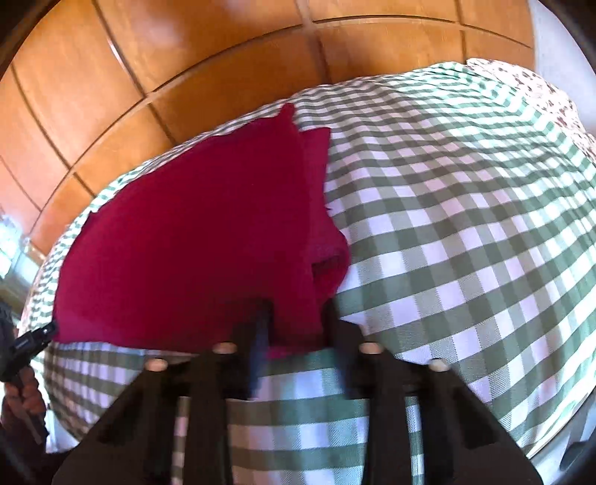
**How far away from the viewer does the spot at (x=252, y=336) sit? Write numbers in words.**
Nine centimetres

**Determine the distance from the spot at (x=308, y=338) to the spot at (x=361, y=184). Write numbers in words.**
Thirteen centimetres

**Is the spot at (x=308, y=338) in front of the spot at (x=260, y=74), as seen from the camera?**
Yes

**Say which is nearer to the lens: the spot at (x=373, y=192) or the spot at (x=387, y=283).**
The spot at (x=387, y=283)

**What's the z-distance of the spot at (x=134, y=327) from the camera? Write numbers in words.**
Fourteen centimetres

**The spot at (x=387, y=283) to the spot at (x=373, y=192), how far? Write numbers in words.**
Eight centimetres

